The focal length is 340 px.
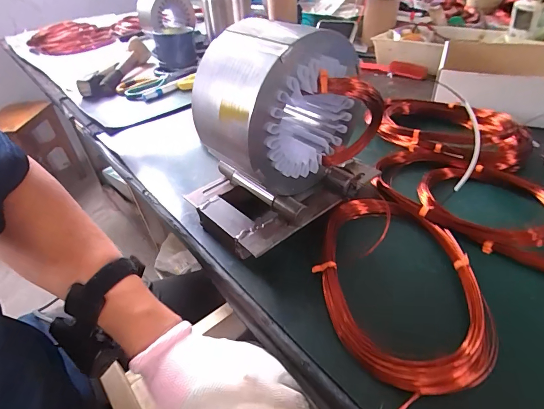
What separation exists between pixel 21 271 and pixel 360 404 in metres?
0.328

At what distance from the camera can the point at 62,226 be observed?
32.6cm

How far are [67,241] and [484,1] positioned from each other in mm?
1392

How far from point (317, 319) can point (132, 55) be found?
0.903m

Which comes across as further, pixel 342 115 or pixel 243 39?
pixel 342 115

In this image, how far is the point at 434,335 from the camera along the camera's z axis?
0.963ft

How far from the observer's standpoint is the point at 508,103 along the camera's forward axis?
550mm

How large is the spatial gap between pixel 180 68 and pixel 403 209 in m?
0.666

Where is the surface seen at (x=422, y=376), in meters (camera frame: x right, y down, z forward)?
(0.107, 0.122, 0.243)

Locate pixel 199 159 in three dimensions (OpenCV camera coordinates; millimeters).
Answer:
(-115, -71, 541)

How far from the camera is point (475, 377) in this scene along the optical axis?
0.241 meters

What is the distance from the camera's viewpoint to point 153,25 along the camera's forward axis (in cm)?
101.8

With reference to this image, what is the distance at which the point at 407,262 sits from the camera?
33.6 cm

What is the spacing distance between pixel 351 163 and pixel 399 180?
82mm

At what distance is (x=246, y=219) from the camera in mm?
363

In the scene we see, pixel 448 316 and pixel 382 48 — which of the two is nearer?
pixel 448 316

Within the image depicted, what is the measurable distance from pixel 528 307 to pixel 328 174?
220 mm

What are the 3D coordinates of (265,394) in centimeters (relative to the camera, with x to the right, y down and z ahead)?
(-0.5, 14.9, 26.7)

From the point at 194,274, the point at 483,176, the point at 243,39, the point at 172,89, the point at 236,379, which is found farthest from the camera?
the point at 172,89

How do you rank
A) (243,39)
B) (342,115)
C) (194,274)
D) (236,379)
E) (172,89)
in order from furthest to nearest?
(172,89) > (194,274) > (342,115) > (243,39) > (236,379)

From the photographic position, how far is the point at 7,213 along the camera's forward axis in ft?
1.021

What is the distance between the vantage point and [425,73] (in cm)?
75.0

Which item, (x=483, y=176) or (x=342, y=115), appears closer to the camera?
(x=342, y=115)
